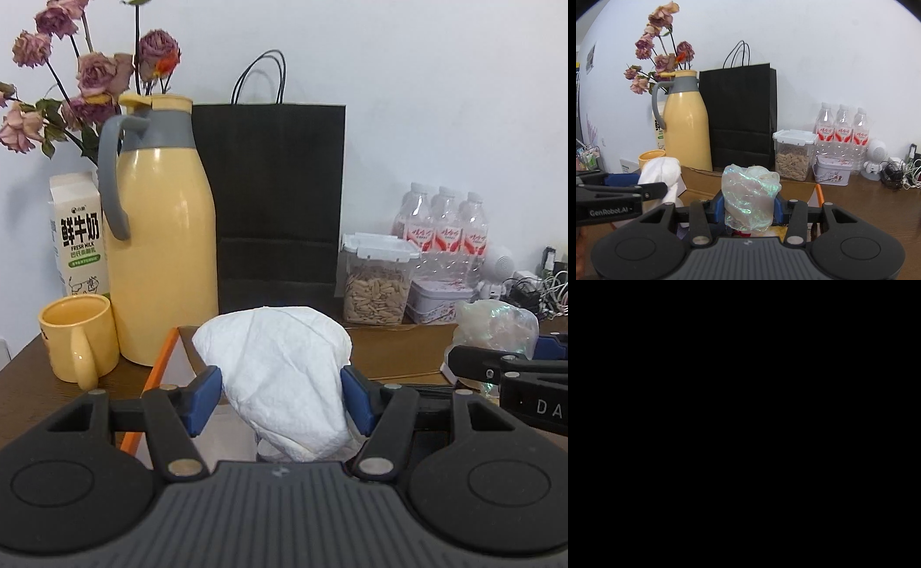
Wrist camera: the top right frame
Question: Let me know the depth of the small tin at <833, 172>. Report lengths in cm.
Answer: The depth is 40.0 cm.

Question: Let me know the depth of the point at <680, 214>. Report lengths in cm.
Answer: The depth is 8.8 cm.

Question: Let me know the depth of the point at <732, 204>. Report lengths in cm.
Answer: The depth is 11.9 cm.

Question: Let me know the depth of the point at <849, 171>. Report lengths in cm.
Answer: The depth is 38.8 cm.

